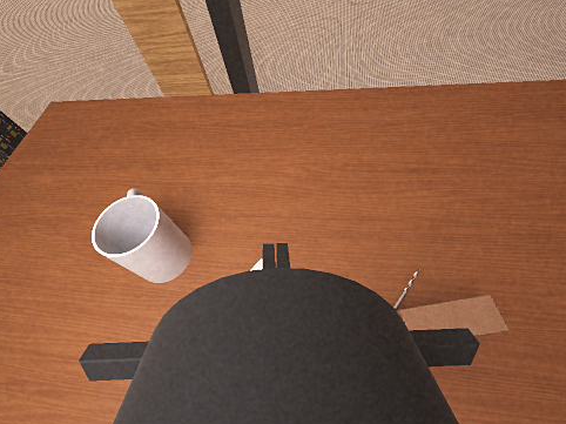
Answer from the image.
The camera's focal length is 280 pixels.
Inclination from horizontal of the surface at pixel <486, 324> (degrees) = 0
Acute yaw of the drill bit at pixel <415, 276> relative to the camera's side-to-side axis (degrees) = 50
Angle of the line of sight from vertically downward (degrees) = 31
